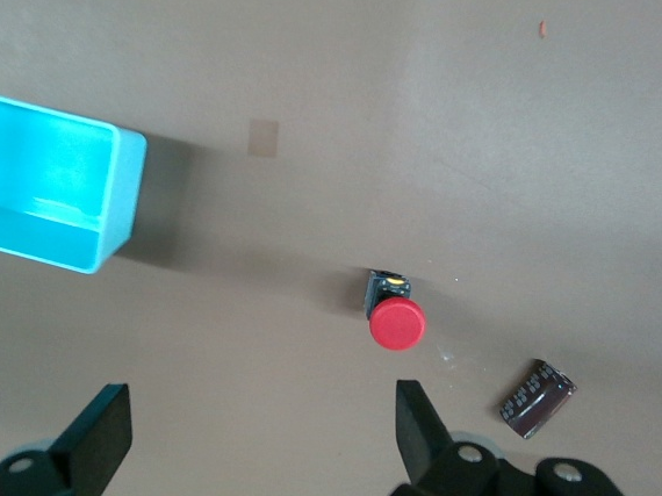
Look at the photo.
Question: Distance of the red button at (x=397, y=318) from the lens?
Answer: 12.2 inches

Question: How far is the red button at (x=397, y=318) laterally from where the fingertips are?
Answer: 3.2 inches right

